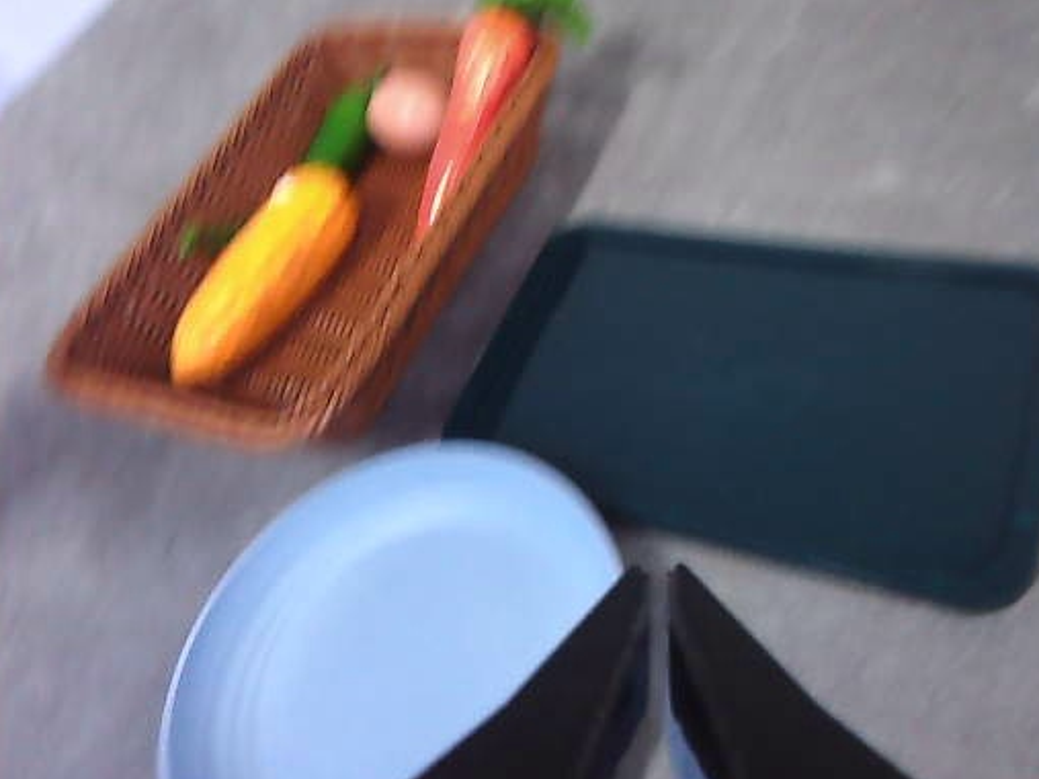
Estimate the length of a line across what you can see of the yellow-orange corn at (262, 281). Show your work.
True span ≈ 4.9 cm
Edge pixels: (224, 251), (297, 310)
Apparent span = √((297 - 224)² + (310 - 251)²) = 94 px
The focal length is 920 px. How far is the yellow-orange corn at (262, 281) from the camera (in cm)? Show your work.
Distance from the camera = focal length · true span / apparent span = 920 · 4.9 / 94 = 48.0 cm
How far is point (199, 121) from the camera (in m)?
0.698
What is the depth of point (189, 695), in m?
0.376
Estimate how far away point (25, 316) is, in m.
0.611
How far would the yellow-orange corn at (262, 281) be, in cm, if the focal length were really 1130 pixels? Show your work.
Distance from the camera = focal length · true span / apparent span = 1130 · 4.9 / 94 = 58.9 cm
